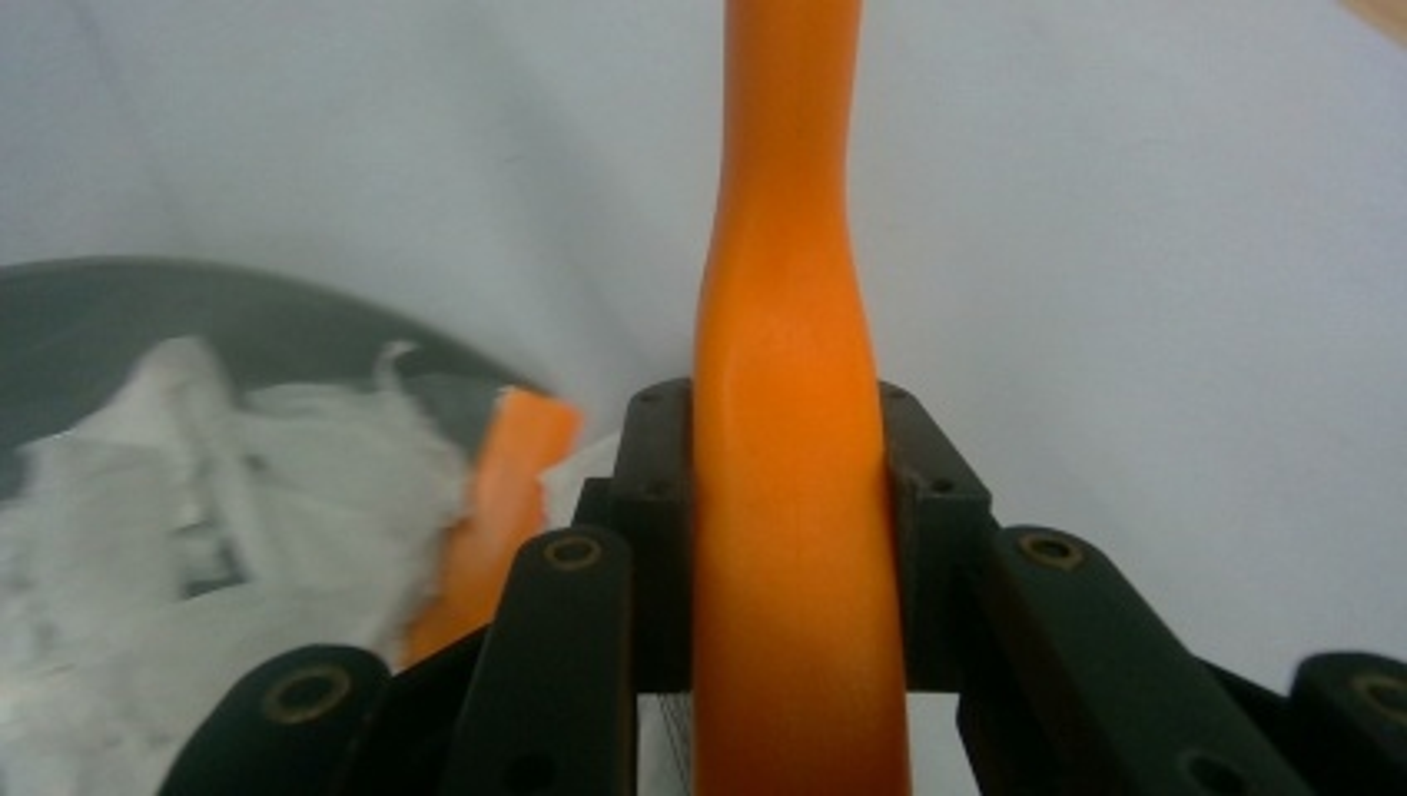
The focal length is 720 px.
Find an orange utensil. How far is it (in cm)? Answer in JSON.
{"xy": [791, 548], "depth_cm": 7.9}
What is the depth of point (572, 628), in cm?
6.1
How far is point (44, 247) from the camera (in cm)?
18.2
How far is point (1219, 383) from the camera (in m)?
0.161
